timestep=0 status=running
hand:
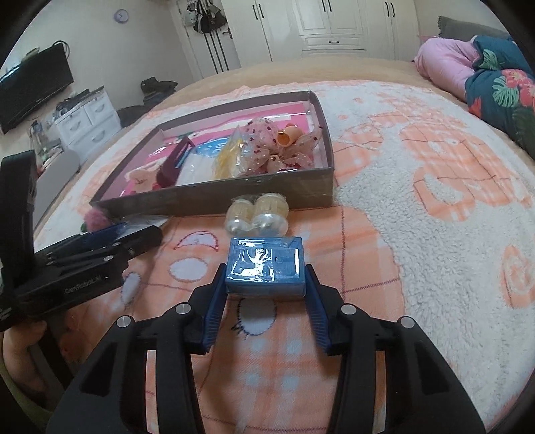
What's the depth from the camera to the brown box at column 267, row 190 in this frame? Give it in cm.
15.8 centimetres
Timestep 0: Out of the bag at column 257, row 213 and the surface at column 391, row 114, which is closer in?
the bag at column 257, row 213
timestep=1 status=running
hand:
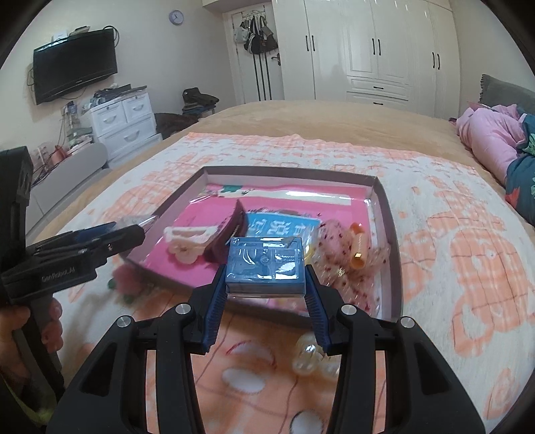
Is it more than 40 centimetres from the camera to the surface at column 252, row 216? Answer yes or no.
no
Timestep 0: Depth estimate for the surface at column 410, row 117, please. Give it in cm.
24.3 centimetres
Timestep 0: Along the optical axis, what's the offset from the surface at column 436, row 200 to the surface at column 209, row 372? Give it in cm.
-4.2 centimetres
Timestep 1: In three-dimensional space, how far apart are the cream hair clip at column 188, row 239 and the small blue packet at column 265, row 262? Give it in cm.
15.4 centimetres
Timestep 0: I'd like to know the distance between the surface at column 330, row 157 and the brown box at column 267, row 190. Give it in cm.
5.7 centimetres
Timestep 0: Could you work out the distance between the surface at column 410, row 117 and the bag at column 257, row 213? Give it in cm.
31.1 centimetres
